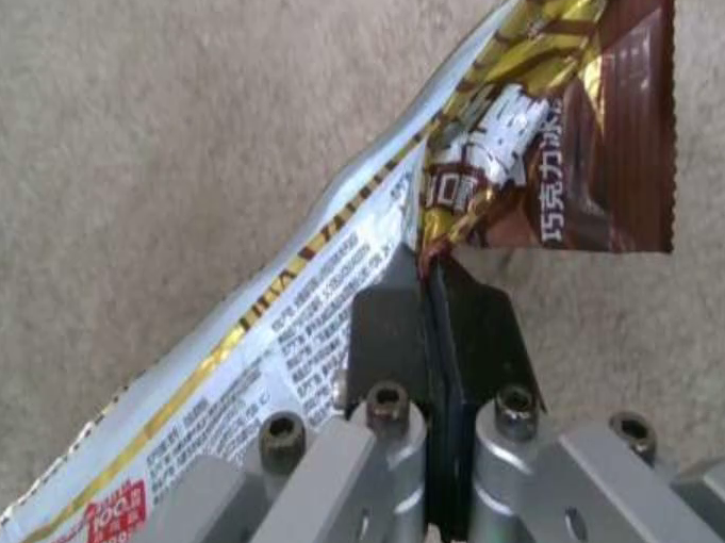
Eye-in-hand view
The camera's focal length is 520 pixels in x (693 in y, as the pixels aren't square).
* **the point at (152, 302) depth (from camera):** 16.5 cm.
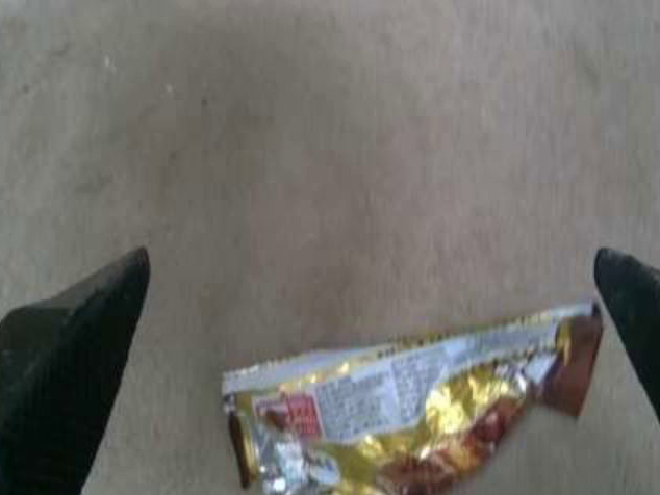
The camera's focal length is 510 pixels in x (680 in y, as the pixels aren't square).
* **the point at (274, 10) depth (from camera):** 37.6 cm.
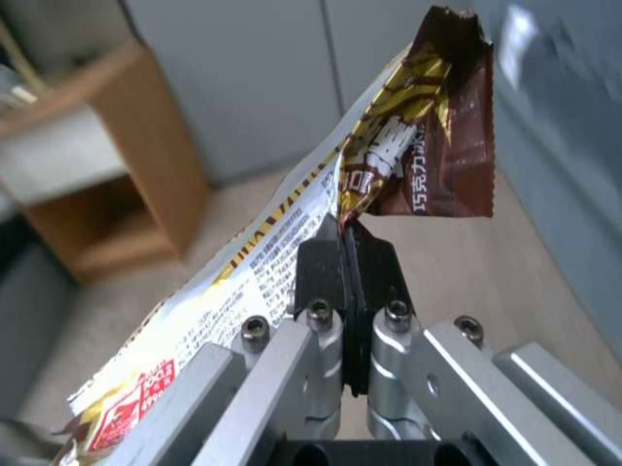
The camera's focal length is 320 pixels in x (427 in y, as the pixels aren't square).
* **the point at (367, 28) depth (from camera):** 100.6 cm.
